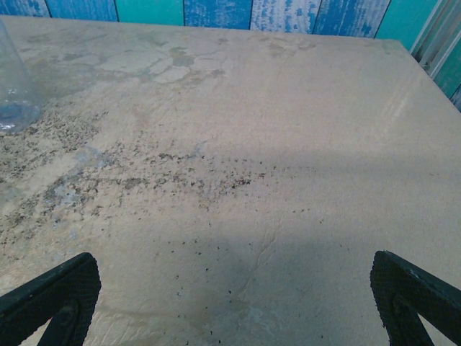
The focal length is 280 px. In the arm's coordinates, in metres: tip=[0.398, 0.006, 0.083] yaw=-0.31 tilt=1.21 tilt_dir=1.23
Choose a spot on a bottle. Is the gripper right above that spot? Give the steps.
Bottle: pixel (19, 101)
Going straight down, the gripper lands at: (224, 325)
Offset right in the image ≈ -0.193 m
Offset up in the image ≈ 0.181 m
Image right, in the arm's axes = (cos(yaw), sin(yaw)) = (cos(-0.31), sin(-0.31)) = (0.952, -0.305)
Image up, in the arm's axes = (-sin(yaw), cos(yaw)) = (0.305, 0.952)
Move = offset right × image right + offset up × image up = -0.193 × (0.952, -0.305) + 0.181 × (0.305, 0.952) = (-0.129, 0.231) m
Goal = tip + move = (0.398, 0.006) + (-0.129, 0.231) = (0.269, 0.237) m
Distance to move = √((-0.129)² + 0.231²) = 0.265 m
Lined up (within 0.02 m)? 0.265 ≥ 0.02, so no
